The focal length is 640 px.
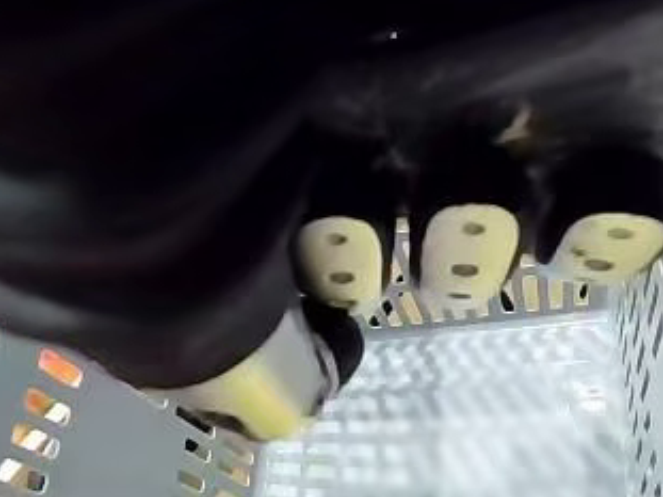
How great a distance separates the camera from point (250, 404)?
8.4 cm

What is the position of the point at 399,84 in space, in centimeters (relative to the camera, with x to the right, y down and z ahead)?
(0.7, -1.5, 6.4)

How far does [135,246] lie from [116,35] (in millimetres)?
18

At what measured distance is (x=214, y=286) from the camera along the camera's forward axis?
0.218 feet

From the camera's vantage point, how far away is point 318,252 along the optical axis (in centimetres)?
7.7

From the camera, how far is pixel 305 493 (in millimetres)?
333

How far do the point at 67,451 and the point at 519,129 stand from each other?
0.715 feet

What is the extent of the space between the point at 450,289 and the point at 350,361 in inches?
1.29

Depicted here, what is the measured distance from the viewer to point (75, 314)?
2.57 inches

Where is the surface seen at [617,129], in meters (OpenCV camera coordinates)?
(0.028, -0.012, 0.065)

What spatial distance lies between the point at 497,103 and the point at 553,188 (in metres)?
0.013

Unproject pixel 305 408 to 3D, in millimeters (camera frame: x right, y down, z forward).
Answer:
(-4, 24, 94)

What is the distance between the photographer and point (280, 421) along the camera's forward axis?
0.092 metres

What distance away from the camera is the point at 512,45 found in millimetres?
59

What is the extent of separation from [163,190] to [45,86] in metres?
0.012

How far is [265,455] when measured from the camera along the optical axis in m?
0.350

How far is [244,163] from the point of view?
63mm

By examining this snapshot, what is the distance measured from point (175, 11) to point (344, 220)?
0.092 feet
